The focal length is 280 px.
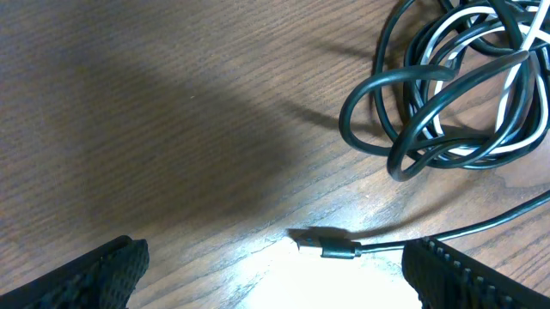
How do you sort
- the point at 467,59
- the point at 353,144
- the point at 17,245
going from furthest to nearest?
the point at 467,59 → the point at 17,245 → the point at 353,144

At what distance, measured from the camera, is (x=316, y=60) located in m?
0.165

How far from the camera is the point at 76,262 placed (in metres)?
0.072

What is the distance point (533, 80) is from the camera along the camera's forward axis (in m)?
0.177

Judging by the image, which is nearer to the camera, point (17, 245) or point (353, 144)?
point (353, 144)

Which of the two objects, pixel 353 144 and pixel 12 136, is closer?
pixel 353 144

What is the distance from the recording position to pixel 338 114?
165 millimetres

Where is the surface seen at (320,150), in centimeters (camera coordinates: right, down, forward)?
(2.5, -0.2, 16.2)

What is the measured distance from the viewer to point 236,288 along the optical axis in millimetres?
151

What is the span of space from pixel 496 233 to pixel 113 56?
0.825 feet

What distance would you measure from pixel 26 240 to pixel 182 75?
11.4 cm

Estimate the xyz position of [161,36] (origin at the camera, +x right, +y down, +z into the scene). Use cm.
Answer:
(-6.4, -6.5, 15.2)

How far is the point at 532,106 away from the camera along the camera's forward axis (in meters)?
0.172

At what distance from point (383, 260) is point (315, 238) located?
0.044 meters

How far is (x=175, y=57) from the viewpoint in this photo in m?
0.153

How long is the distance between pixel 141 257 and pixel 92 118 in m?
0.088

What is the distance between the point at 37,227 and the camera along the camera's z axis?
0.454 feet
